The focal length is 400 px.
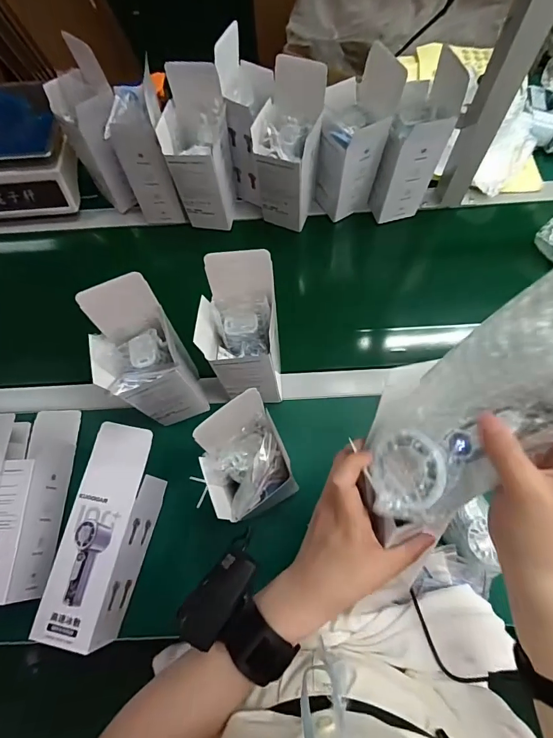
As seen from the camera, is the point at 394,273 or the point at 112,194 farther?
the point at 394,273

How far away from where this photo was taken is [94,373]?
1.373ft

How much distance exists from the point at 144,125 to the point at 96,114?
10.5cm

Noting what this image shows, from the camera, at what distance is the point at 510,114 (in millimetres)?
656

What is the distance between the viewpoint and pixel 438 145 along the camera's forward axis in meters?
0.57

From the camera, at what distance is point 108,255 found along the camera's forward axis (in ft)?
2.78

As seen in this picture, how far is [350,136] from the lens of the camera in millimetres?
551

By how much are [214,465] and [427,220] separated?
640 mm

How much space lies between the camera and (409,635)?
378 millimetres

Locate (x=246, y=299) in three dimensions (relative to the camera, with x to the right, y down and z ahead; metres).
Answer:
(-0.034, -0.079, 0.446)

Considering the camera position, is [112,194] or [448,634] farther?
[112,194]

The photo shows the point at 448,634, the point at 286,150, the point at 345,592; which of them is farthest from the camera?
the point at 286,150

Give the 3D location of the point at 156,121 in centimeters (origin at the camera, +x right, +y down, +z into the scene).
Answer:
(-16.7, -34.5, 55.1)

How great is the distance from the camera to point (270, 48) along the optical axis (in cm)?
232.5

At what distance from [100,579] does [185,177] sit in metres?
0.56

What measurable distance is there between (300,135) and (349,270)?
1.024 ft

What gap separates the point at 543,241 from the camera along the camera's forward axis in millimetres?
642

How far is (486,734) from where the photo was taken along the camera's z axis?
0.33 m

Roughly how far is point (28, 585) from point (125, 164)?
591 millimetres

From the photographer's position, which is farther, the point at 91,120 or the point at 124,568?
the point at 91,120

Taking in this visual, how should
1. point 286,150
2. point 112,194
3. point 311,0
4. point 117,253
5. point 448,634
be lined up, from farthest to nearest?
point 311,0, point 117,253, point 112,194, point 286,150, point 448,634

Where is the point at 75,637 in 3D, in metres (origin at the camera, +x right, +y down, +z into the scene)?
(-0.218, 0.291, 0.429)

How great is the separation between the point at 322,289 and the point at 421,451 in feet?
2.06
